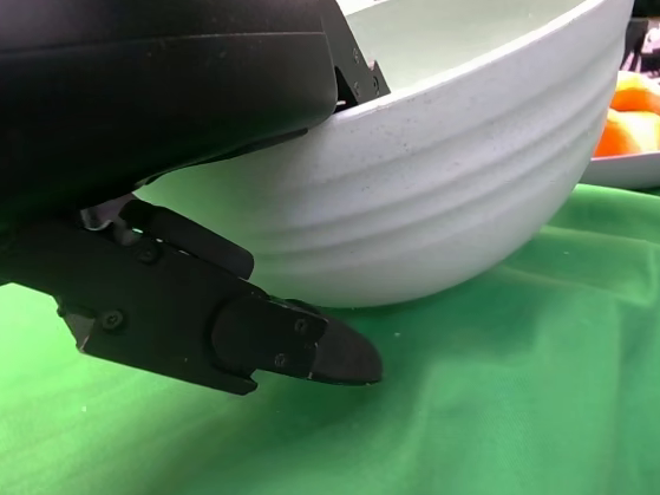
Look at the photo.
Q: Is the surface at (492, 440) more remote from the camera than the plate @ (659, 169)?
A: nope
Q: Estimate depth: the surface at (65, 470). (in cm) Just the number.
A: 12.6
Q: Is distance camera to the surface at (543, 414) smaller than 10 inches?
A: yep
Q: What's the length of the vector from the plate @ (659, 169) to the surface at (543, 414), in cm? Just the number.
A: 21.6
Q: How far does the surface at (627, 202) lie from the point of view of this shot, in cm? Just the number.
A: 21.9
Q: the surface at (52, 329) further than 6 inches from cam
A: yep
